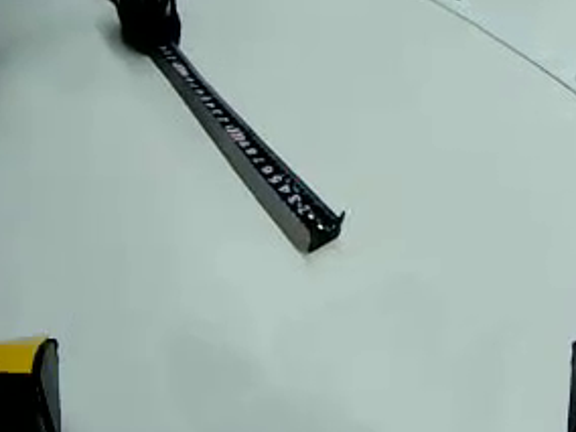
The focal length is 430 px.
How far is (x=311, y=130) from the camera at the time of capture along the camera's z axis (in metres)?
0.33

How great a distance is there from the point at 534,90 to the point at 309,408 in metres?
0.39

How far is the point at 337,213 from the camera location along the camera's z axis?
0.931ft

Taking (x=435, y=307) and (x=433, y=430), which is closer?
(x=433, y=430)

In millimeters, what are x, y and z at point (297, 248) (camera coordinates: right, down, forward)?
(6, 20, 267)

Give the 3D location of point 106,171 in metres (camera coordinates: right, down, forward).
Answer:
(-0.130, -0.029, 0.290)

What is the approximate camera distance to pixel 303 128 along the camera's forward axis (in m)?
0.33

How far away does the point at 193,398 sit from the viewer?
0.682 feet

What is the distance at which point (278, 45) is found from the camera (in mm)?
398

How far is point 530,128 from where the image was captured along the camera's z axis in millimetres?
356

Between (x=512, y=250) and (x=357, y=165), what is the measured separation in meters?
0.13

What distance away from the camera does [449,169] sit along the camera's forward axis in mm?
316

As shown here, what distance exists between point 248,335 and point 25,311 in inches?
5.34

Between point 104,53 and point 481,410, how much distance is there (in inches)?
16.75

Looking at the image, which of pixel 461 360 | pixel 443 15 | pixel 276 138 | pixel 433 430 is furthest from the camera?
pixel 443 15

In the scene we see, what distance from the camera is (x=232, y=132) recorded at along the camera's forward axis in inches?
11.89

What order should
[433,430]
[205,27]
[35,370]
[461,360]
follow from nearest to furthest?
[35,370], [433,430], [461,360], [205,27]

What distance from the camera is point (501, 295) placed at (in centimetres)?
25.4

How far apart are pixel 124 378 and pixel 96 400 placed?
0.069 feet

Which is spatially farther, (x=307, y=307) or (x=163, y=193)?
(x=163, y=193)

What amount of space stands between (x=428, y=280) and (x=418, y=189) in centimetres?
7.4

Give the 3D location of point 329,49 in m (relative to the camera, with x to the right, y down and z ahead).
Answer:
(0.041, -0.163, 0.401)

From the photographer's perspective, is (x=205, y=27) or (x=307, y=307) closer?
(x=307, y=307)
